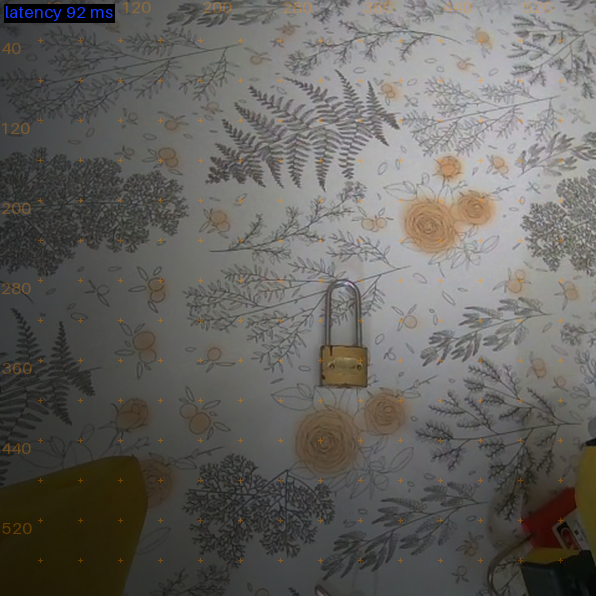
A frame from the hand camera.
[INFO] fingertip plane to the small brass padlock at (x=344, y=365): 18.7 cm
